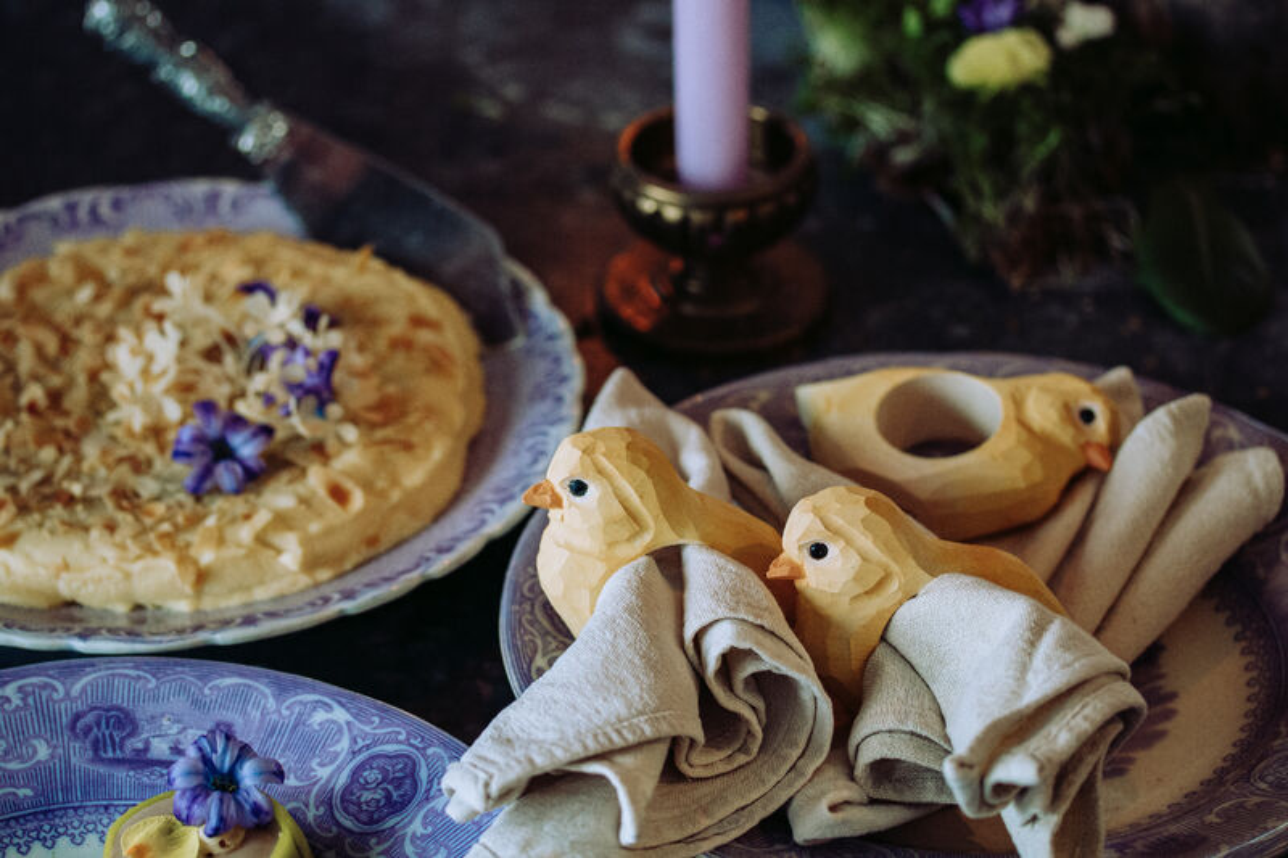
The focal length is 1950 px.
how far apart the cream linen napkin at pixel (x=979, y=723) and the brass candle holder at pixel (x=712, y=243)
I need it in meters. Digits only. 0.302
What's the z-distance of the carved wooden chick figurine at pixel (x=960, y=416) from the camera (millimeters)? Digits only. 646
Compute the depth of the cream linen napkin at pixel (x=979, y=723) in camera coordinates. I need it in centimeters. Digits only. 49.3
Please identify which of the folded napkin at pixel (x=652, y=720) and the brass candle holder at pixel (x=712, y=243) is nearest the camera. folded napkin
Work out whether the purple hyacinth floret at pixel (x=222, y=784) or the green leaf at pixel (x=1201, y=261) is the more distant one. green leaf
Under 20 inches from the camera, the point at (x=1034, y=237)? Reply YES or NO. NO
